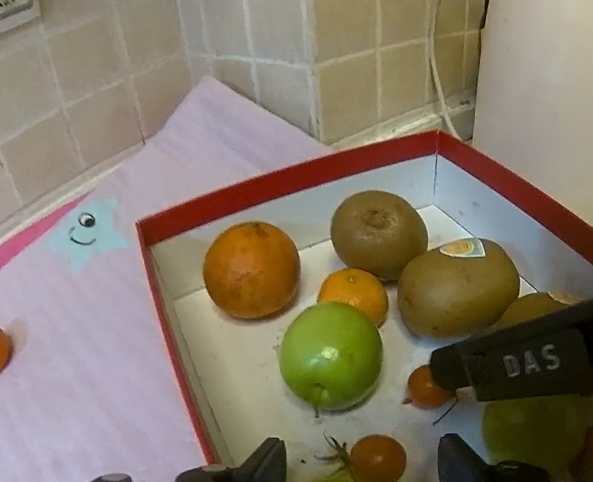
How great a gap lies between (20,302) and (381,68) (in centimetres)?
36.1

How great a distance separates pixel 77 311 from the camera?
305 mm

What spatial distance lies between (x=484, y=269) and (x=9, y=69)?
41.7 cm

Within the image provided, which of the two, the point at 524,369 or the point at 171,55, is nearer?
the point at 524,369

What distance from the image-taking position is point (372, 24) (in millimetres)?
364

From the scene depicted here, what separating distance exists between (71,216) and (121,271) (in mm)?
98

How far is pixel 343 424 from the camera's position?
0.21 metres

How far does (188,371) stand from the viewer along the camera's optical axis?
0.20 meters

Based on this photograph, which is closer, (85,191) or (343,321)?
(343,321)

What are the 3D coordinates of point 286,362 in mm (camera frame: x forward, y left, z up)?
(204, 5, -55)

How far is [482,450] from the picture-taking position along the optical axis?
0.607ft

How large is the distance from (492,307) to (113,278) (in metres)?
0.26

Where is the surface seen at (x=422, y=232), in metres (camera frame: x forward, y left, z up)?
(0.255, -0.071, 0.006)

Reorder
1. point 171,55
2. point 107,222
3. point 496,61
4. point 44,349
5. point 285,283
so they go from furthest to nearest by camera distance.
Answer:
1. point 171,55
2. point 107,222
3. point 496,61
4. point 44,349
5. point 285,283

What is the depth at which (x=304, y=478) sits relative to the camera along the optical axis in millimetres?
190

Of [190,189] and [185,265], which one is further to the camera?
[190,189]

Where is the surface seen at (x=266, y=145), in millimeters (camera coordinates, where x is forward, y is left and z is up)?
(379, 26, 79)

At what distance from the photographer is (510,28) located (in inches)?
11.68

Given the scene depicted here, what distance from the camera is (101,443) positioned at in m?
0.22

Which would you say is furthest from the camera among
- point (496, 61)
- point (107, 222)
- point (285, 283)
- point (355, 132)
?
point (355, 132)

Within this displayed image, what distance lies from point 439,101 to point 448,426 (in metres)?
0.35

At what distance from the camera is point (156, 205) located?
37.9cm

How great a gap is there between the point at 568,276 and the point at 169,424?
24.0 centimetres
